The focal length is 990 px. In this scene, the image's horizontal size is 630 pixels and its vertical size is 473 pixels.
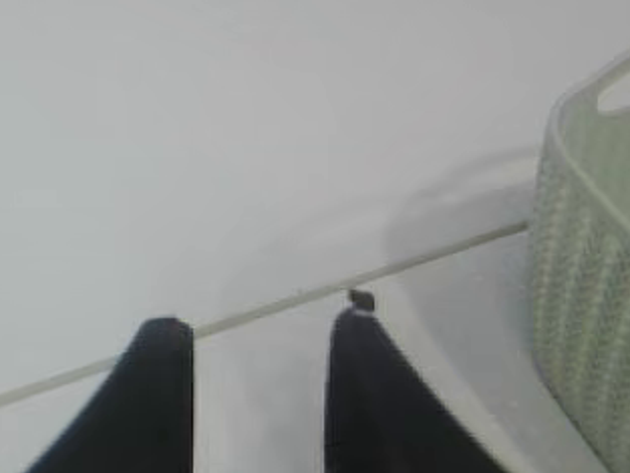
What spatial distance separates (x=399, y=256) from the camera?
38.1 cm

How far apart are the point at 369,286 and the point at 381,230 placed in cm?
3.1

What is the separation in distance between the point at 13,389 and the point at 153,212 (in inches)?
3.70

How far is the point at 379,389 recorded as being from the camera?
0.328 feet

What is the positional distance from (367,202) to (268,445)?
12.2 centimetres

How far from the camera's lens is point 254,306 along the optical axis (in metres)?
0.354

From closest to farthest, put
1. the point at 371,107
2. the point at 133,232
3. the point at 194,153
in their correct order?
the point at 133,232 → the point at 194,153 → the point at 371,107

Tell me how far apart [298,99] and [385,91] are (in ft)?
0.139

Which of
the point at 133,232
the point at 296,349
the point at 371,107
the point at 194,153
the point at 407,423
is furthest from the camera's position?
the point at 371,107

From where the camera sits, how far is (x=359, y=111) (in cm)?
44.6

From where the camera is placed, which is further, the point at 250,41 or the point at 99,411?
the point at 250,41

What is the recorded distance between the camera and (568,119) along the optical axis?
1.010 feet

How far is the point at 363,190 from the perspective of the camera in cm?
40.7

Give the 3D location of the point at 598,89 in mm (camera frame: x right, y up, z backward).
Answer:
(88, 46, -314)

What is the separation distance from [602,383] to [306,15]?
26.7 centimetres

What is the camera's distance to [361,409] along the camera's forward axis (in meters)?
0.097

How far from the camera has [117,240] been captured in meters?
0.369

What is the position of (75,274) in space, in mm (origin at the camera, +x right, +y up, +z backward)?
(-86, -14, -354)

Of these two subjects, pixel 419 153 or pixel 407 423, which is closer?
pixel 407 423

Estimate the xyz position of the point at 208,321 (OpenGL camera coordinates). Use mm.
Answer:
(-37, -29, -347)

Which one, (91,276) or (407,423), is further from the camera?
(91,276)

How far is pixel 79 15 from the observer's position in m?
0.479

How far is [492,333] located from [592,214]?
0.308ft
